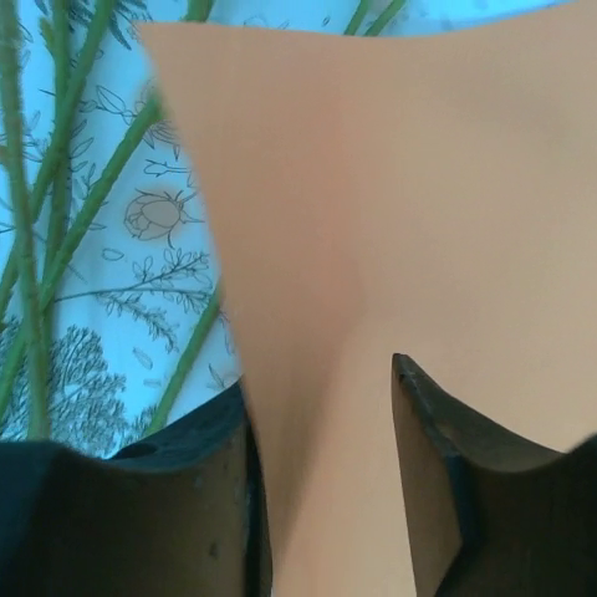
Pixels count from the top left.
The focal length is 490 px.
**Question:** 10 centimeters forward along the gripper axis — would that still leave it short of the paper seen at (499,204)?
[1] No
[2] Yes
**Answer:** [1]

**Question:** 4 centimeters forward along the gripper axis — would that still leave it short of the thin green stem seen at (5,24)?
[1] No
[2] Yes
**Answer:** [2]

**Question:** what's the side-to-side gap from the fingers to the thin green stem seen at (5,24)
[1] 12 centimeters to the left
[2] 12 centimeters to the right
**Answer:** [1]

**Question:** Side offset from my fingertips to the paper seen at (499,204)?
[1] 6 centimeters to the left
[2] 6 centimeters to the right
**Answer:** [2]

